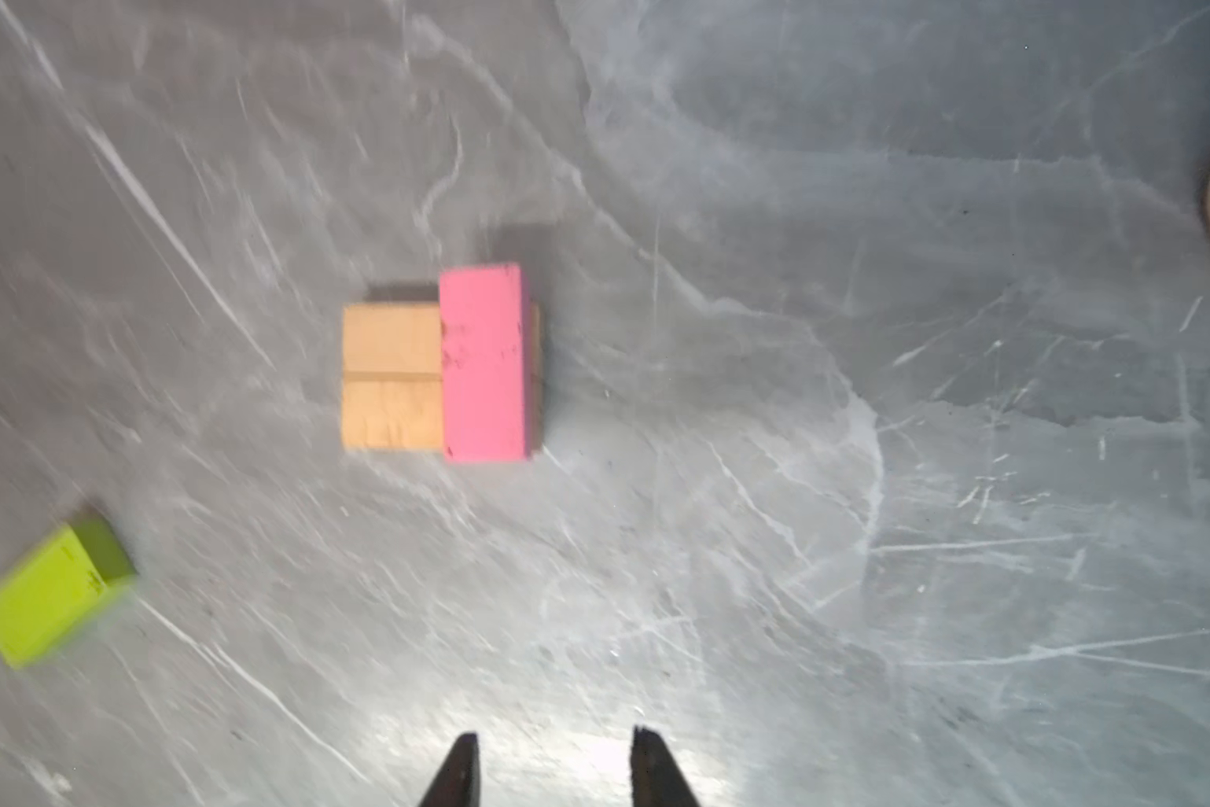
Prompt: Is the 1 centimetre opening of the gripper too small for the pink bar near column 483, row 303? (yes/no)
Response: yes

Prompt: The lime bar near column 75, row 572 is fixed in place; which horizontal direction should the pink bar near column 483, row 303 be shifted to reach it?
Response: left

Prompt: The pink bar near column 483, row 303 won't move. To reach it, does the lime bar near column 75, row 572 go up or down in the image?
Response: up

